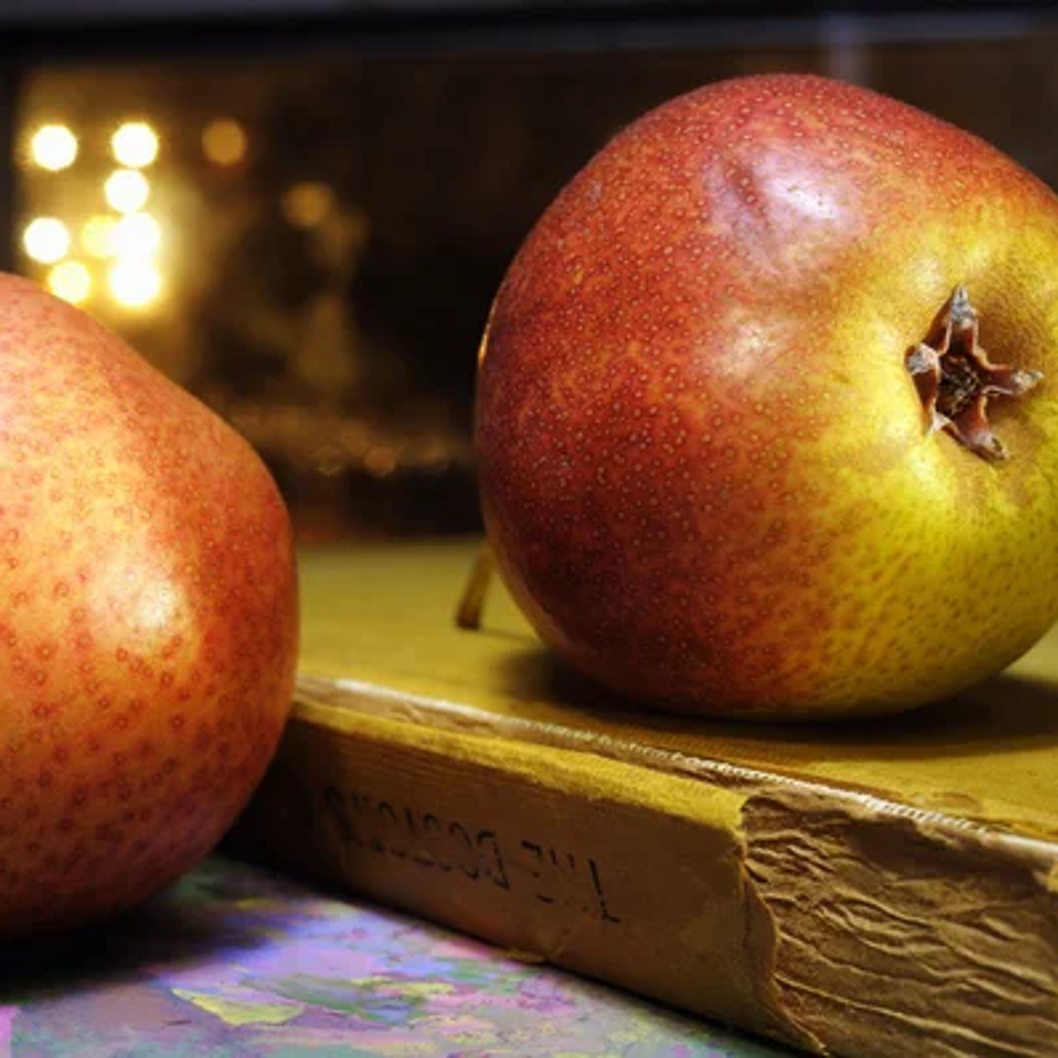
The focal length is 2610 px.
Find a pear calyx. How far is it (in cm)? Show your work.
Location: (963, 378)
Opposite edges: (950, 296), (990, 461)
Span in pixels = √((990 - 950)² + (461 - 296)²) = 170 px
True span ≈ 1.9 cm
Distance = focal length · true span / span in pixels = 2610 · 1.9 / 170 = 29.2 cm
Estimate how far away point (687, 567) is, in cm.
29.1
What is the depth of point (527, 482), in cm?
30.4
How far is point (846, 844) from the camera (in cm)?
26.7
